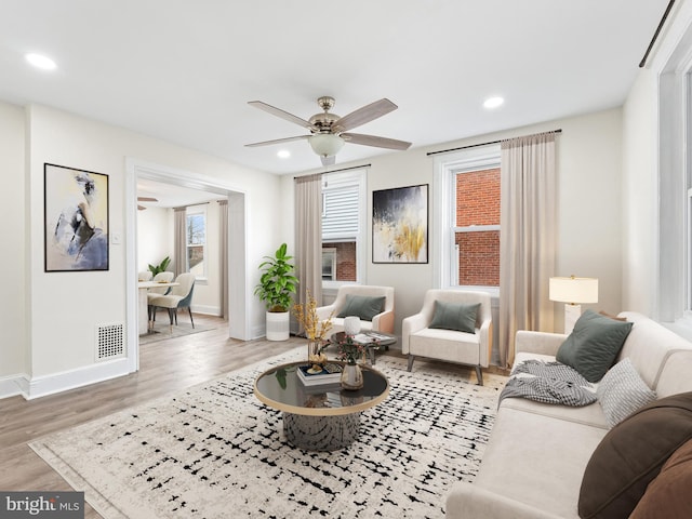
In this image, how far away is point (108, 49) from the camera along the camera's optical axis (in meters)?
2.31

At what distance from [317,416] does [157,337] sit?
4.24 m

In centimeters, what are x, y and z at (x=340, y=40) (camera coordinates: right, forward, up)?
(-4, 224, 146)

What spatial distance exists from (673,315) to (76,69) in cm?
462

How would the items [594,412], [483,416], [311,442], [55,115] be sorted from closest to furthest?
[594,412], [311,442], [483,416], [55,115]

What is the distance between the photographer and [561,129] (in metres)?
3.55

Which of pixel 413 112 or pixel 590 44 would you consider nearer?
pixel 590 44

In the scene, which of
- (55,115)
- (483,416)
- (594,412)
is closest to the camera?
(594,412)

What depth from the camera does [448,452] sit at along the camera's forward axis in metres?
2.12

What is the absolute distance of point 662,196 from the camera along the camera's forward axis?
7.32 feet

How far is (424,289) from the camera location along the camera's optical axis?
4.45 metres

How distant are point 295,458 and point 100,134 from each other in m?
3.71

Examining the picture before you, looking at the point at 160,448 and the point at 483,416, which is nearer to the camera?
the point at 160,448

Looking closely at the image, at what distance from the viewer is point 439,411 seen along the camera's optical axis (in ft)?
8.82

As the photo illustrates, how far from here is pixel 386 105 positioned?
2297 millimetres

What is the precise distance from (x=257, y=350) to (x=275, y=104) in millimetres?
3097

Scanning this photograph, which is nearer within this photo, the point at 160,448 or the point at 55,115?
the point at 160,448

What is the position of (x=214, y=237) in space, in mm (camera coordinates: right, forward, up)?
(-3026, 7703, 510)

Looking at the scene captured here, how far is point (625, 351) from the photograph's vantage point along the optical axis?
2.06 metres

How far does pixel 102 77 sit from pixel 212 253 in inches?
210

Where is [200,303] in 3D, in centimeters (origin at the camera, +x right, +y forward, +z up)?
(-346, 795, -104)

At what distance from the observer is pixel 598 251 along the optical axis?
3.40 meters

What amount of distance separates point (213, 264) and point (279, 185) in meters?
3.01
